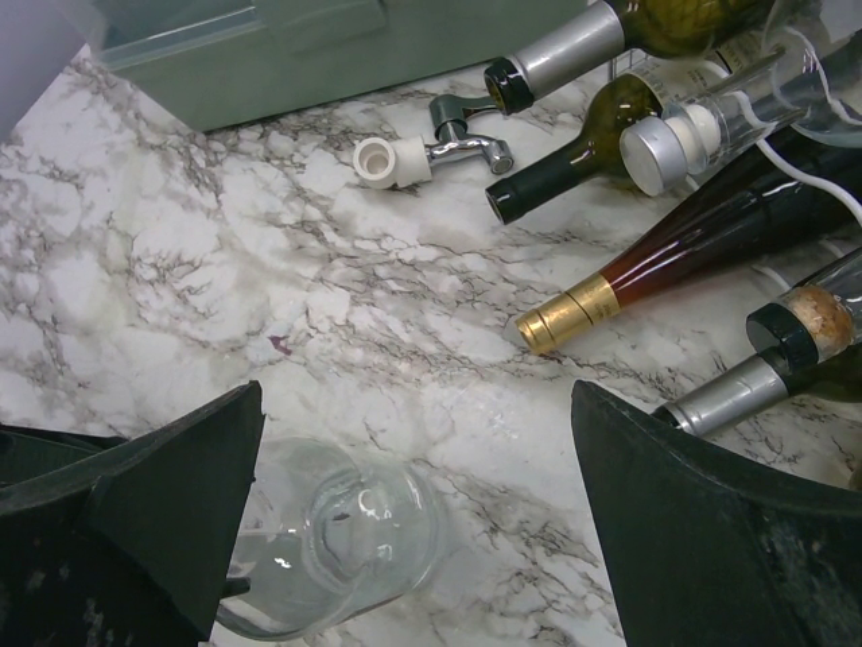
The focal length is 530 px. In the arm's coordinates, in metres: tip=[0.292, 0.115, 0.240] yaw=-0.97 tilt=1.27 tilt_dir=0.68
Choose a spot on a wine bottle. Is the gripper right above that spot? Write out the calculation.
Wine bottle: at (812, 322)
Spot straight below the gripper: (515, 482)
Offset right in the picture: about 0.134 m
Offset up in the picture: about 0.037 m
Picture right, in the arm's axes = (cos(yaw), sin(yaw)) = (cos(-0.97), sin(-0.97)) = (0.565, -0.825)
Picture up, in the arm's axes = (-sin(yaw), cos(yaw)) = (0.825, 0.565)
Move = offset right * picture right + offset up * picture up = 0.134 * (0.565, -0.825) + 0.037 * (0.825, 0.565) = (0.106, -0.090) m
Goal = tip + move = (0.292, 0.115) + (0.106, -0.090) = (0.398, 0.025) m
Length of the move = sqrt(0.106^2 + (-0.090)^2) = 0.139 m
Lined up (within 0.02 m)? 0.139 >= 0.02, so no
